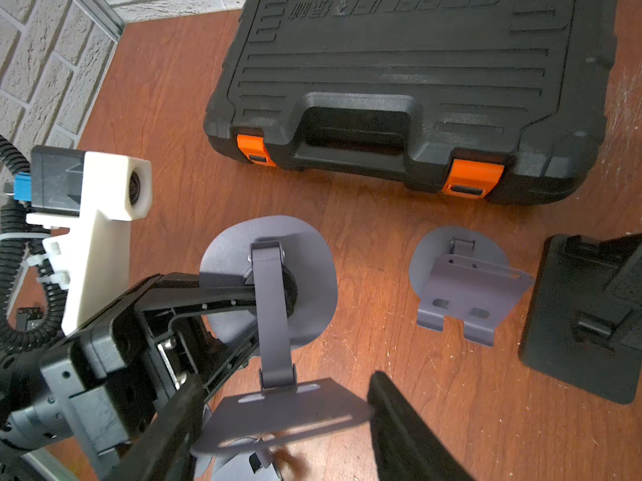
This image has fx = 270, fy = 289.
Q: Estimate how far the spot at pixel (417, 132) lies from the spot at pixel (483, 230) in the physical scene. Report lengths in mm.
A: 120
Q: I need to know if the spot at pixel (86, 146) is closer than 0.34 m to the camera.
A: No
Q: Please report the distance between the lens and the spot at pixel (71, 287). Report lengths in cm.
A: 12.7
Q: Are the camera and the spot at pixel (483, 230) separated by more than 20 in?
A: No
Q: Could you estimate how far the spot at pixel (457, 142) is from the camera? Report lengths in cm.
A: 23.8
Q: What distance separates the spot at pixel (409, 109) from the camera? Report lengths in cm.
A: 25.3
